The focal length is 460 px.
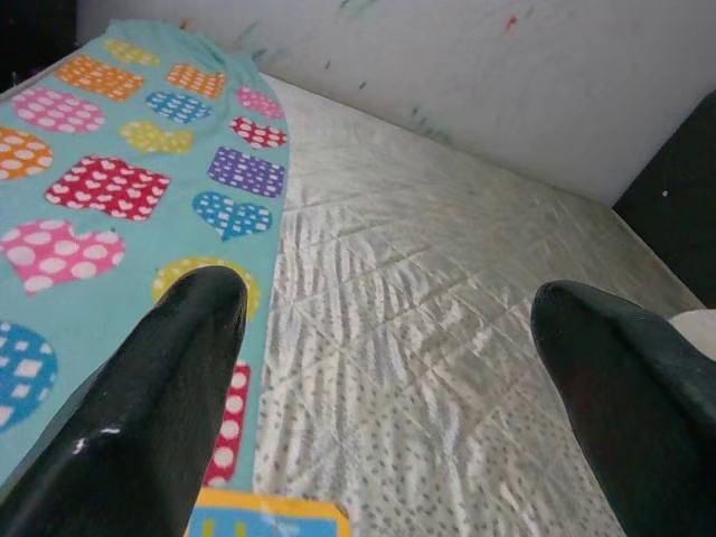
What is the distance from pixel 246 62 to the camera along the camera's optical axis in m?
1.242

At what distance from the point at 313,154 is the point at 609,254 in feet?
2.938

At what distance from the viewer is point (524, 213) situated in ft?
4.206

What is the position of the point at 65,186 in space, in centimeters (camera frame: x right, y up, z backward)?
(-40.9, 11.4, -62.1)

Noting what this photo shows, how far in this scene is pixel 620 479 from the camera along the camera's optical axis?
2.79 inches

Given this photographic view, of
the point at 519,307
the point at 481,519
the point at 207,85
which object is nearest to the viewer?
the point at 481,519

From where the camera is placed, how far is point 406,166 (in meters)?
1.191

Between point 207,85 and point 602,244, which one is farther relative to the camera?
point 602,244

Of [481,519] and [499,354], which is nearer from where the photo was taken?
[481,519]

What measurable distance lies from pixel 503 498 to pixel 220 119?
2.811 feet

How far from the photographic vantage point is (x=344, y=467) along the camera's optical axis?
1.545ft

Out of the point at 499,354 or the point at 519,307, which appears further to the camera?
the point at 519,307

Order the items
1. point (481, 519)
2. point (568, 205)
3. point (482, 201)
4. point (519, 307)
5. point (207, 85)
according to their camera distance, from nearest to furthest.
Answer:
point (481, 519) < point (519, 307) < point (207, 85) < point (482, 201) < point (568, 205)

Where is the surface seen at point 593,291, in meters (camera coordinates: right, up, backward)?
(0.046, -0.005, -0.089)

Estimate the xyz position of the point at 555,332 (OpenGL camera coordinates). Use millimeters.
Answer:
(39, -13, -92)

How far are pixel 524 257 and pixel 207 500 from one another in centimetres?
86.3

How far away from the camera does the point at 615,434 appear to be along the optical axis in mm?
72

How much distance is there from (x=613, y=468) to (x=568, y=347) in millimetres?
22

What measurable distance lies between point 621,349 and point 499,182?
1.409m

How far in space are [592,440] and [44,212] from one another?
671mm

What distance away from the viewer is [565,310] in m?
0.089

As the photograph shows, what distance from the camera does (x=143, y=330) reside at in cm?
7.1

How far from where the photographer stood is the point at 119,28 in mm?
1056
